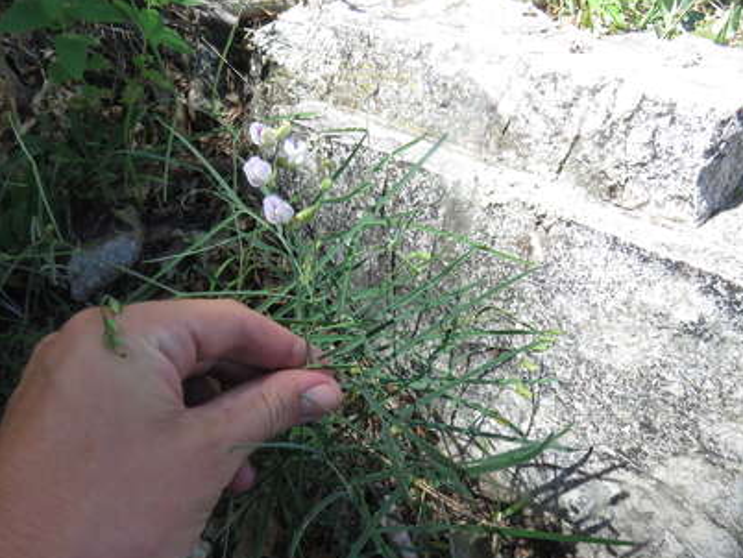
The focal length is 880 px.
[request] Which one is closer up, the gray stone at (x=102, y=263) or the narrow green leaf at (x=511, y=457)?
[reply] The narrow green leaf is nearer.
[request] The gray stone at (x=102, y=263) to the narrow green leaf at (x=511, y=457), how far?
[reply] roughly 28.1 cm
